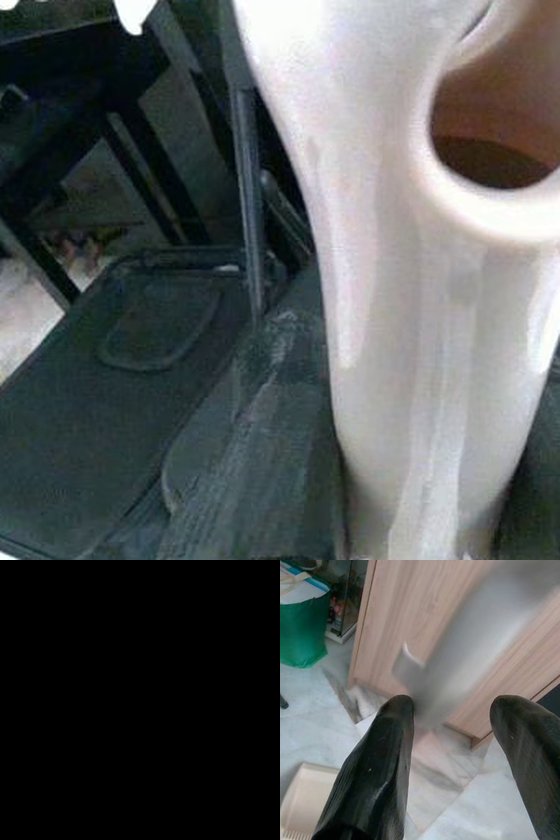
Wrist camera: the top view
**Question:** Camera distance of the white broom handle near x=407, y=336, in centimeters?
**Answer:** 5.5 cm

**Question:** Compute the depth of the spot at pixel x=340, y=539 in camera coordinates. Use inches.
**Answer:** 2.5 in

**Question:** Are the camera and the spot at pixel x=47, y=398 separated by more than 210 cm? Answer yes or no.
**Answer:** No

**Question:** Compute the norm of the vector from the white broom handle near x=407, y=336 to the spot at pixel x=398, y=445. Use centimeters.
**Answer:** 1.3 cm

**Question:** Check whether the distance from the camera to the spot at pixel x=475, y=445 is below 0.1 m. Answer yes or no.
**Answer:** Yes

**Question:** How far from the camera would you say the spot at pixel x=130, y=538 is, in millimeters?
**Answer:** 767 mm

